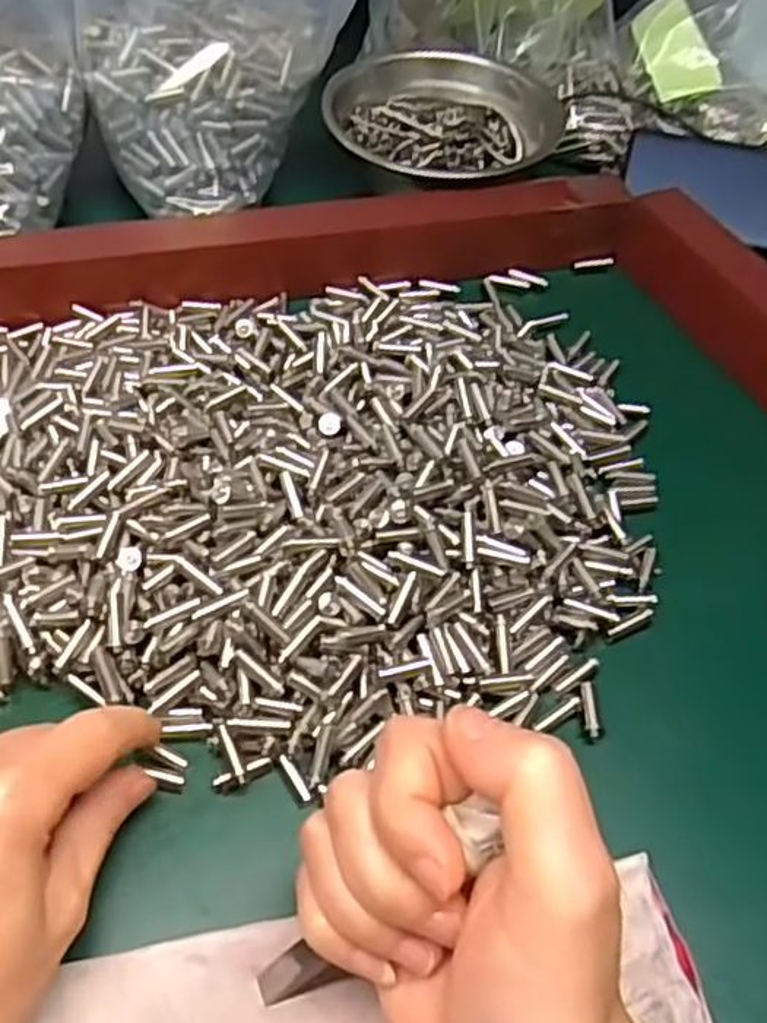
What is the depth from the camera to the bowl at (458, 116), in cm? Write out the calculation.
Opposite edges: (321, 113), (567, 113)
Physical size across the line of sight ≈ 13.6 cm
Size in pixels = 567 − 321 = 246 px
Focal length ≈ 890 px
Depth = focal length × physical size ÷ size in pixels = 890 × 13.6 ÷ 246 = 49.2 cm
